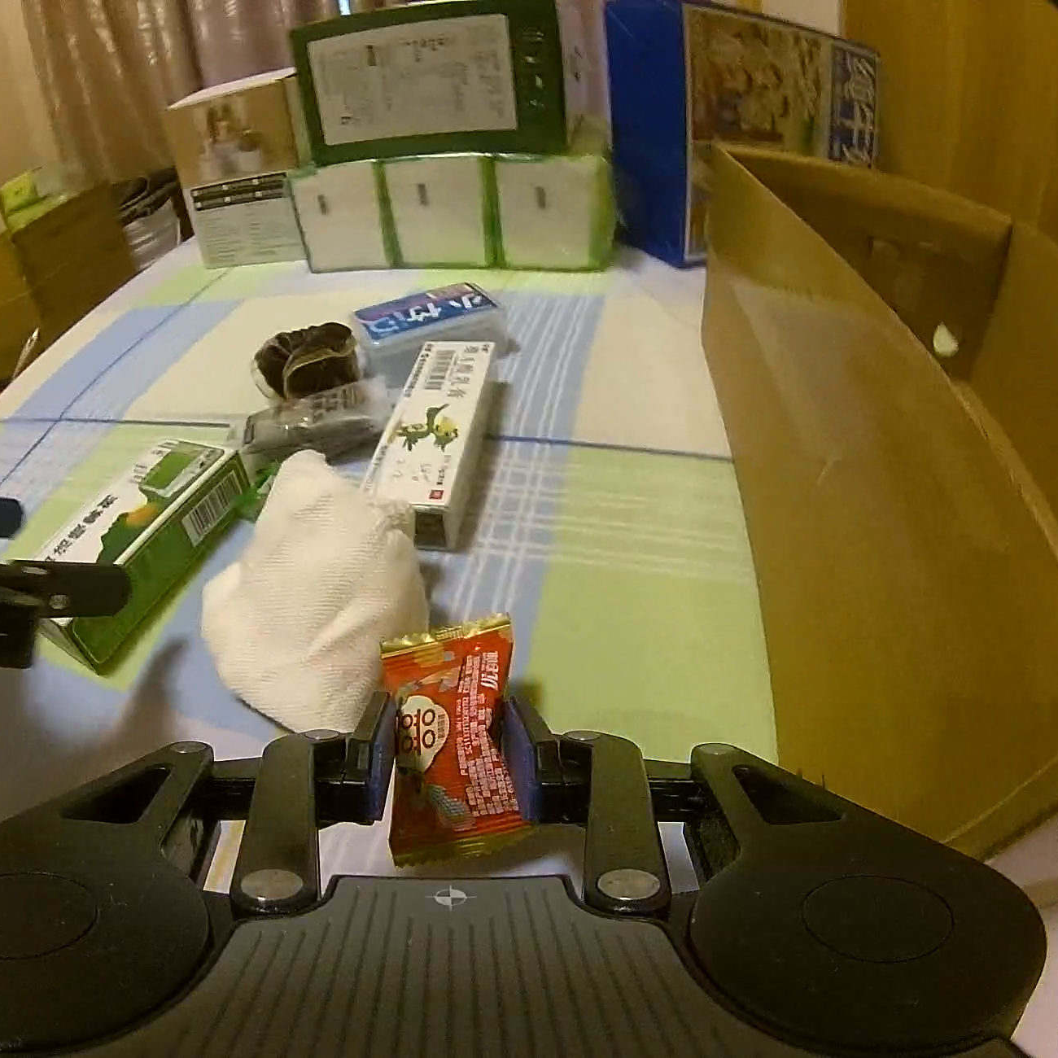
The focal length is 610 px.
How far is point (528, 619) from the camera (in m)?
0.223
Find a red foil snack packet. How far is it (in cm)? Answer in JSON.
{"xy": [452, 802], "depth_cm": 13.2}
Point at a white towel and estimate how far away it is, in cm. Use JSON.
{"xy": [326, 582], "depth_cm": 19.2}
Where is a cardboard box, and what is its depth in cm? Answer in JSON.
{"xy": [697, 75], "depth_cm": 30.5}
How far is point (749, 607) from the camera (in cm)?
21.4
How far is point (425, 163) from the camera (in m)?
0.389
